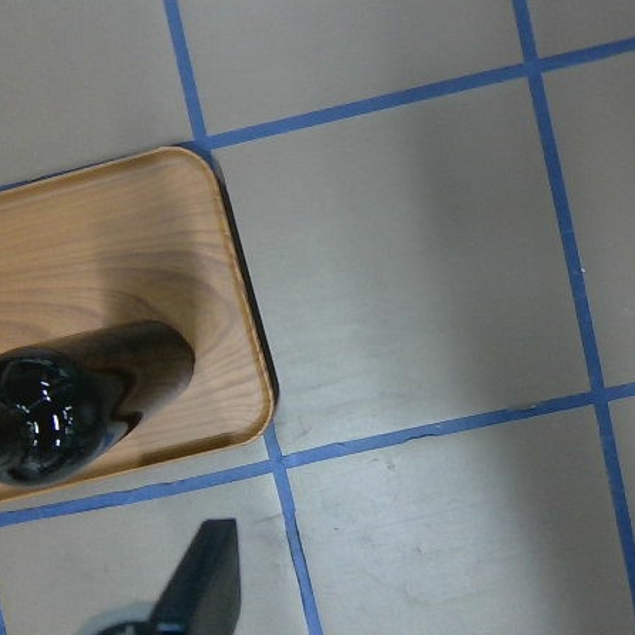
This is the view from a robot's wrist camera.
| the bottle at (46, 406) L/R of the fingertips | left |
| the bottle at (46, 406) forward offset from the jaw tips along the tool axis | 155 millimeters |
